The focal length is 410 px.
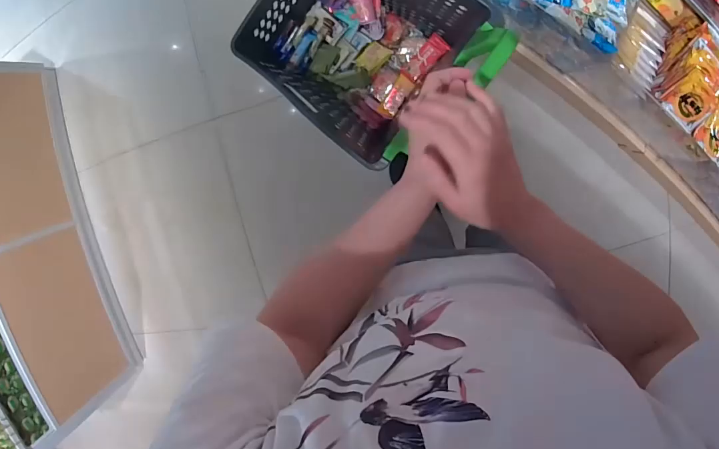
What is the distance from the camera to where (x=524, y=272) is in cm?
39.8

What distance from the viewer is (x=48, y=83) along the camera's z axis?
1395 mm

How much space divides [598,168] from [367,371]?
1.32m

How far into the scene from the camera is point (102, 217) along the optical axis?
1533 millimetres

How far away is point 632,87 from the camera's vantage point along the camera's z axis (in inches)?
30.18

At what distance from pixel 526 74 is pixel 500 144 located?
1.03 metres

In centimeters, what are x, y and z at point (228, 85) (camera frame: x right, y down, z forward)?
(-45.3, -48.2, 131.2)

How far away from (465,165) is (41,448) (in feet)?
5.69

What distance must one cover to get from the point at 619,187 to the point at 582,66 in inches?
23.32

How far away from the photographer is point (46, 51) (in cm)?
139.7

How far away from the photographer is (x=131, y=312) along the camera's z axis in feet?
5.32

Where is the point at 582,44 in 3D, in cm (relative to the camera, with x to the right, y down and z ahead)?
(49.5, -38.4, 73.5)

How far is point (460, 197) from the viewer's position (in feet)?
1.18

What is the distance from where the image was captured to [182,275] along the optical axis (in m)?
1.53

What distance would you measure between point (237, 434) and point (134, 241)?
1.58m

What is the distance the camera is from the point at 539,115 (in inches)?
48.93

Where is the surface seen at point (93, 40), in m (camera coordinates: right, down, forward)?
(-1.142, -0.784, 1.361)

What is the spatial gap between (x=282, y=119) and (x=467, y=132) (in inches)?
44.35
